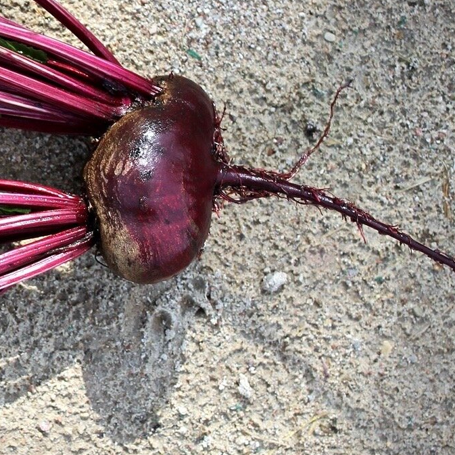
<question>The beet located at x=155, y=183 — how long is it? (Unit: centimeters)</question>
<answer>7.1</answer>
